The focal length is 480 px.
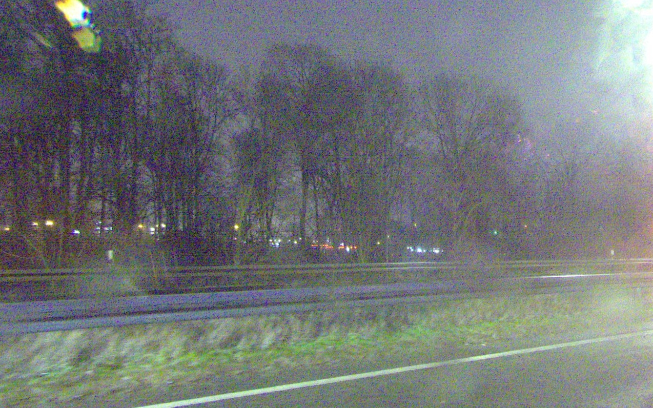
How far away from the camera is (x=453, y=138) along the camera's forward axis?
2485 centimetres

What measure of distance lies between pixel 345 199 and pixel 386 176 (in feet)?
9.05

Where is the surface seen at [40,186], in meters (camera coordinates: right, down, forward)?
(-13.51, -0.77, 24.54)

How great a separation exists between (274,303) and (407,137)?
2408 centimetres

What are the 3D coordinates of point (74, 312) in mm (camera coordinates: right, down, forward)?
(-2657, 1111, 5355)

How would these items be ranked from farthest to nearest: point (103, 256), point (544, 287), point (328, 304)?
point (103, 256)
point (544, 287)
point (328, 304)

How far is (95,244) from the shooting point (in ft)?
58.3

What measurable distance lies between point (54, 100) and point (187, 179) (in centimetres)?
766

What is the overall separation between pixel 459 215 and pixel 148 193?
57.9 ft

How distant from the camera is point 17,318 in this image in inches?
199

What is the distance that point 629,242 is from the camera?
1264 inches

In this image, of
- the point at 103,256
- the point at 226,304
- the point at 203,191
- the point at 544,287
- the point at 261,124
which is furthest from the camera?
the point at 203,191

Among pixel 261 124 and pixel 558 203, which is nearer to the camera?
pixel 261 124

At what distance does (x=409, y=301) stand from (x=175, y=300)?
338cm

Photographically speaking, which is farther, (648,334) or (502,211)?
(502,211)

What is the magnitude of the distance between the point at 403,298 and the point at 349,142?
803 inches

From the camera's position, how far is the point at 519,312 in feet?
25.6

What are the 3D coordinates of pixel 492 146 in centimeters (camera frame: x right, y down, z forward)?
(845, -282, 2389)

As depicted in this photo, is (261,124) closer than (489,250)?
Yes

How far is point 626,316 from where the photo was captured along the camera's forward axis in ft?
26.1

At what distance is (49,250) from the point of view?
63.2ft

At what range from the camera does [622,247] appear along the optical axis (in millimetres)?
30093

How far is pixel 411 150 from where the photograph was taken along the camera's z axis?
80.6ft
